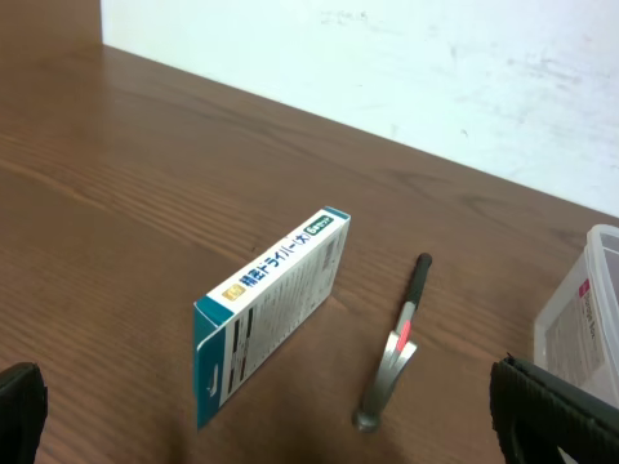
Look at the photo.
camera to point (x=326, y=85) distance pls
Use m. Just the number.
0.601
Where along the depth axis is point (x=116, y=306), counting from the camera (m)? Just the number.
0.284
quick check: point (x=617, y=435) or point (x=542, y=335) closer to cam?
point (x=617, y=435)
